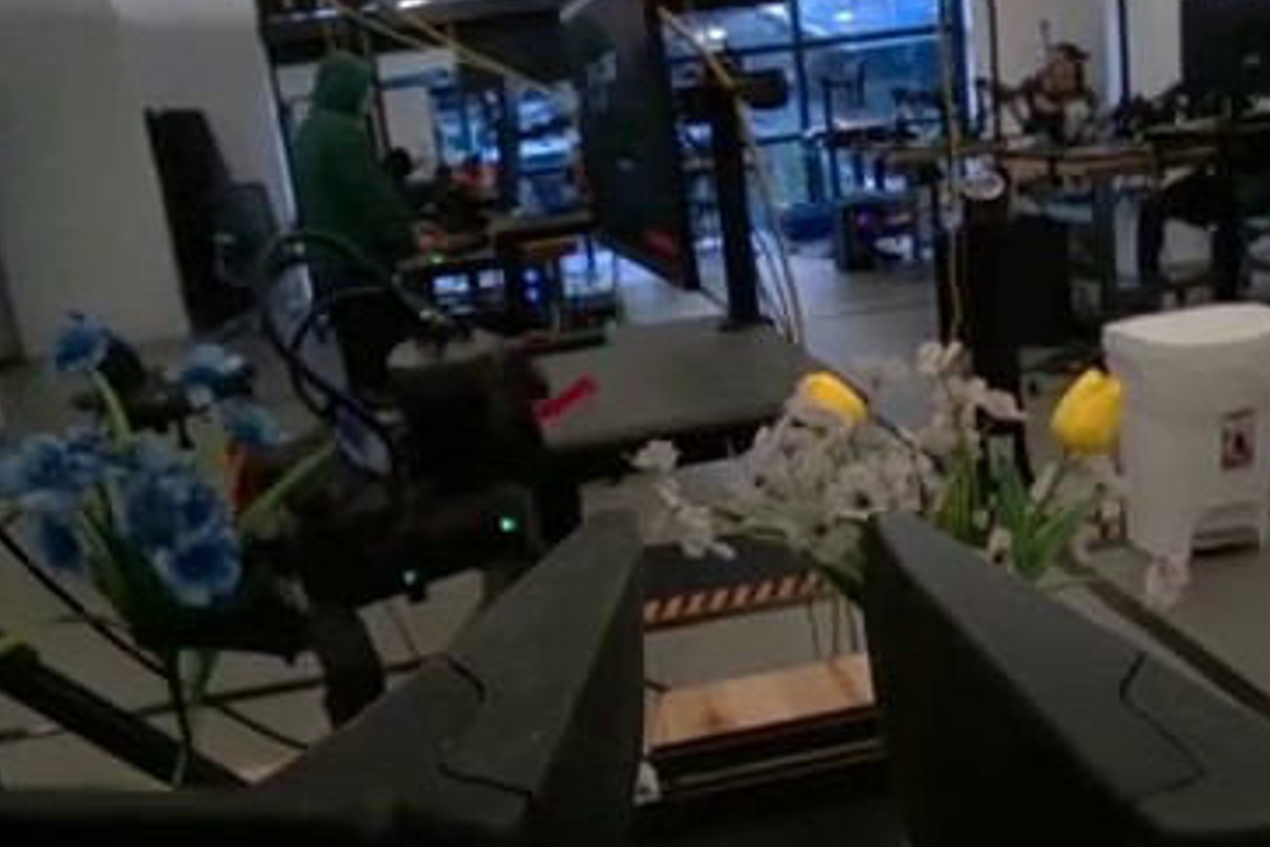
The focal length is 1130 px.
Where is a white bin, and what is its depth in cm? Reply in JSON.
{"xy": [1198, 358], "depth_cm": 273.9}
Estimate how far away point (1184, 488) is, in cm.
284.7
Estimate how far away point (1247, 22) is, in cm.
432.0
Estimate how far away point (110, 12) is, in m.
5.346
